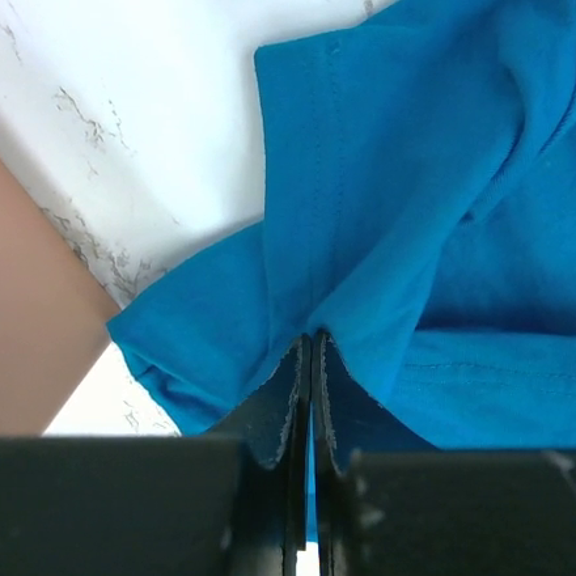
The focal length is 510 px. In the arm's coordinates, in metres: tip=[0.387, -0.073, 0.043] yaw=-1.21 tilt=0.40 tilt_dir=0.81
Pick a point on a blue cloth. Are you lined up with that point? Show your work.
Blue cloth: pixel (498, 214)
Going straight down, the gripper lands at: (319, 322)
Gap right in the picture ≈ 0.049 m
Gap up in the picture ≈ 0.034 m
Picture right, in the arm's axes = (cos(yaw), sin(yaw)) = (cos(-1.21), sin(-1.21)) = (0.353, -0.936)
Picture up, in the arm's axes = (-sin(yaw), cos(yaw)) = (0.936, 0.353)
Move = gap right × picture right + gap up × picture up = 0.049 × (0.353, -0.936) + 0.034 × (0.936, 0.353) = (0.049, -0.034) m
Goal = tip + move = (0.387, -0.073) + (0.049, -0.034) = (0.436, -0.107) m
Length of the move = √(0.049² + (-0.034)²) = 0.060 m
Lined up (within 0.02 m)? 0.060 ≥ 0.02, so no
